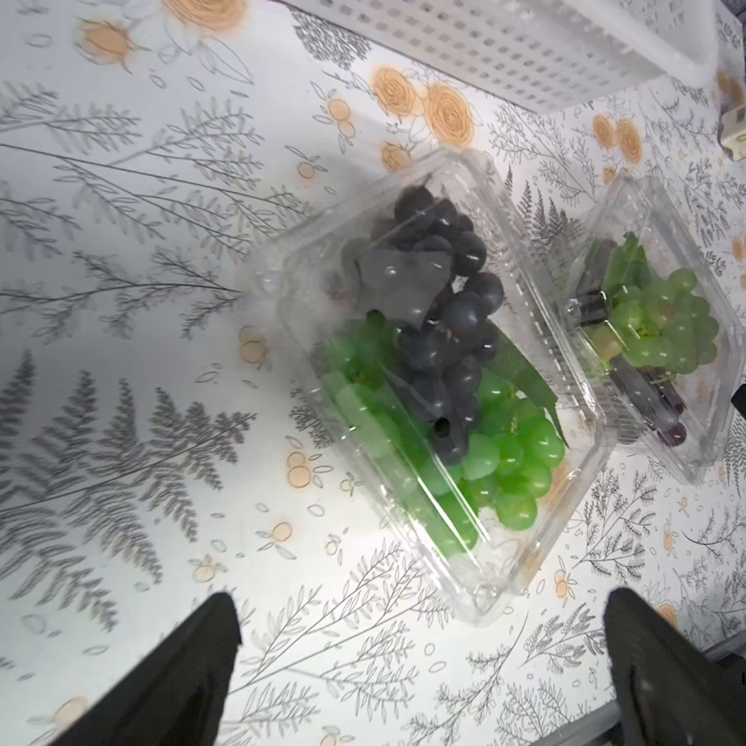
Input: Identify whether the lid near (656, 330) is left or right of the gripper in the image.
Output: right
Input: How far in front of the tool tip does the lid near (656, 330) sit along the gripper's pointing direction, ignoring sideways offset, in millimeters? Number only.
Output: 179
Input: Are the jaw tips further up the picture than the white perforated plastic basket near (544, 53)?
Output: no
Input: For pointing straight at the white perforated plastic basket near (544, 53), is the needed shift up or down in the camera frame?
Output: up
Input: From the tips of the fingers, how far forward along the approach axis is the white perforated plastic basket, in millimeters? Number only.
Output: 226
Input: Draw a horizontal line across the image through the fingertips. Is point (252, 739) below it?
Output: yes
